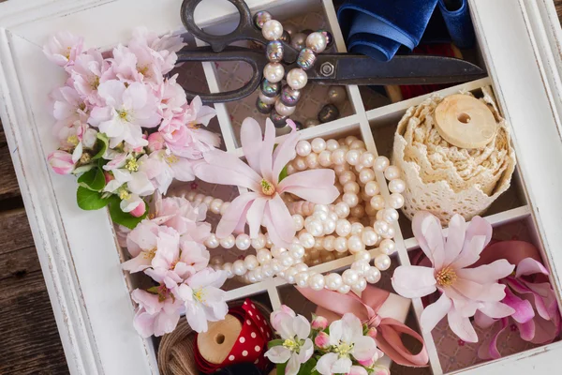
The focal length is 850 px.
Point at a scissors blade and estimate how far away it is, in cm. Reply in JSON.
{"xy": [392, 70], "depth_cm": 53.9}
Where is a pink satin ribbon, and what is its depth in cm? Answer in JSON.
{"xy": [372, 320], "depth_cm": 54.2}
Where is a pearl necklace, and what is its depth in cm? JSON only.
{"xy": [324, 222], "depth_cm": 54.0}
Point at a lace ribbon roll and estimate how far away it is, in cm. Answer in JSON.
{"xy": [451, 165], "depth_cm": 50.7}
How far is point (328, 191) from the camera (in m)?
0.53
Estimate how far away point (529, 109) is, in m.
0.52
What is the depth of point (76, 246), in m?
0.54
